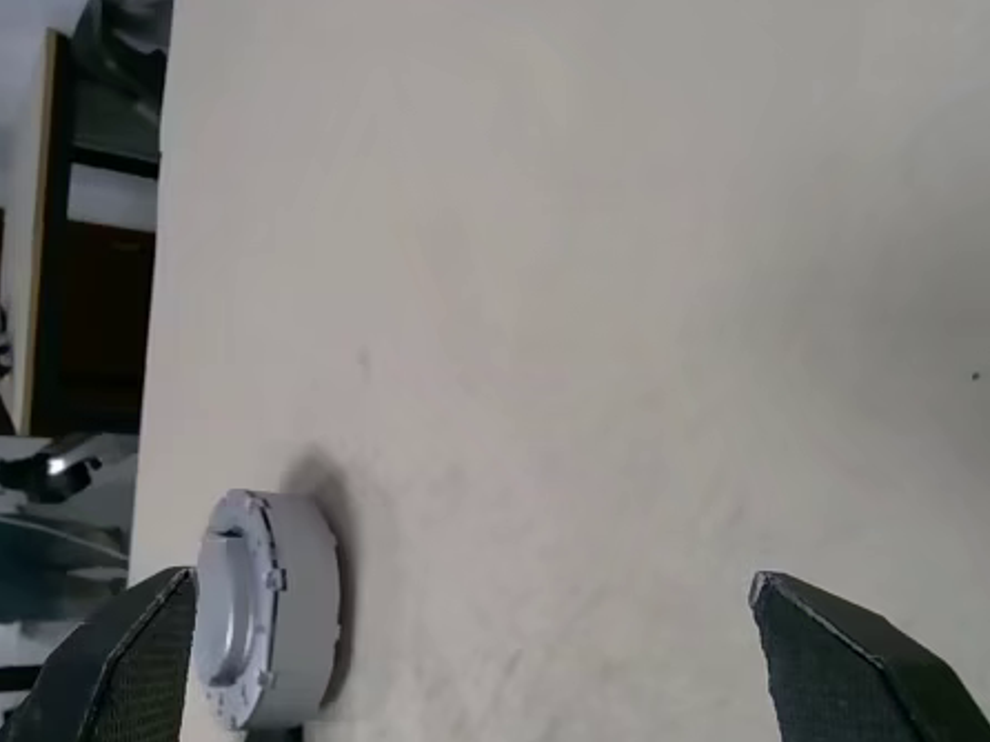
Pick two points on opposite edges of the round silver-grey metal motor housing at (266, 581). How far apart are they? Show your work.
Physical size ~ 8.4 cm
Edge pixels: (266, 494), (266, 727)
Size in the image = 727 - 494 = 233 px
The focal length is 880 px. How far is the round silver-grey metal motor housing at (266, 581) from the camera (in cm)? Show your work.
Distance from the camera = focal length * physical size / size in the image = 880 * 8.4 / 233 = 31.7 cm
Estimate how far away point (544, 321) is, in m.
0.210
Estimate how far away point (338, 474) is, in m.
0.318
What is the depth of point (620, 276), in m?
0.186
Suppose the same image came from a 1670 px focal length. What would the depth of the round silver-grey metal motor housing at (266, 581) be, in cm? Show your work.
Distance from the camera = focal length * physical size / size in the image = 1670 * 8.4 / 233 = 60.2 cm
